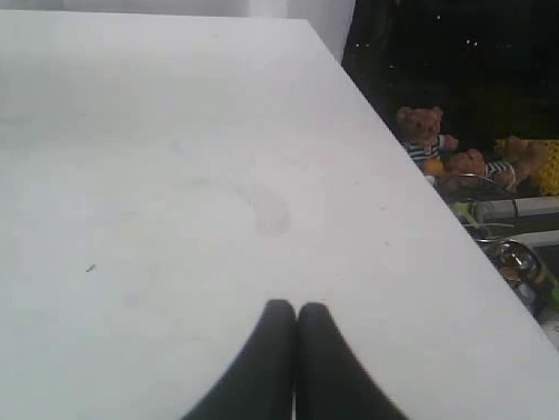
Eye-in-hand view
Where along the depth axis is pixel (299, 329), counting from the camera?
10.2 cm
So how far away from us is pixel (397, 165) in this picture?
46.6 cm
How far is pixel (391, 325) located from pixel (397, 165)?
17.9 cm
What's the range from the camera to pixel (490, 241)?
124.8 cm
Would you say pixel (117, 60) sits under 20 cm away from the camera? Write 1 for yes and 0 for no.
0
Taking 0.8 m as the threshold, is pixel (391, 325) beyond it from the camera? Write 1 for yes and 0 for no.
0
